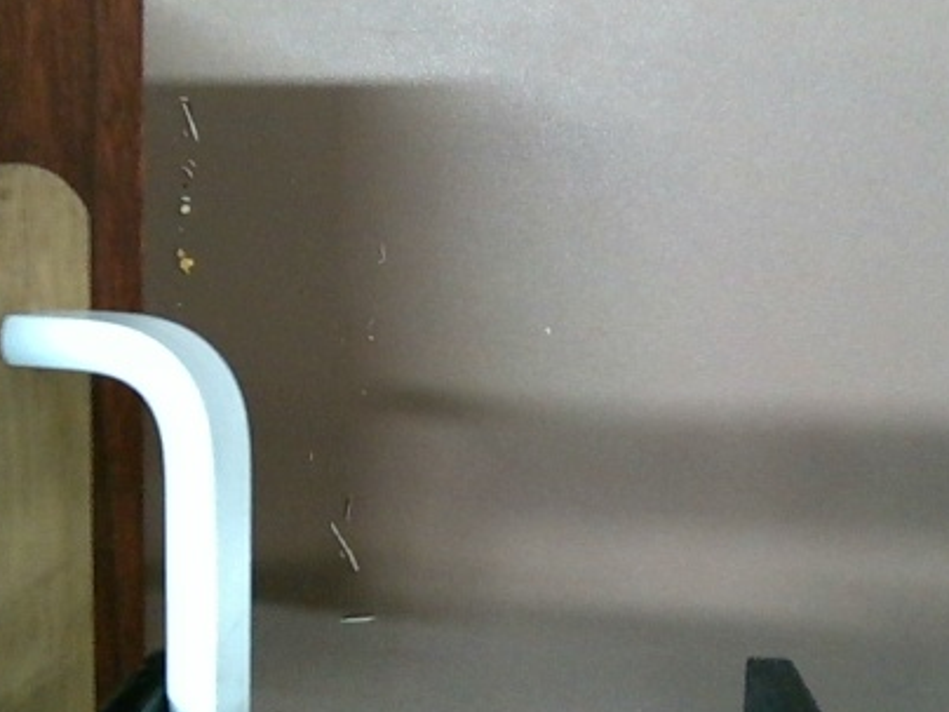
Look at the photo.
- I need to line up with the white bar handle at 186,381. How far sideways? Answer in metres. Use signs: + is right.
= -0.04
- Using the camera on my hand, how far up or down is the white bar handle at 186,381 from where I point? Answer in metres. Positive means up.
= 0.06
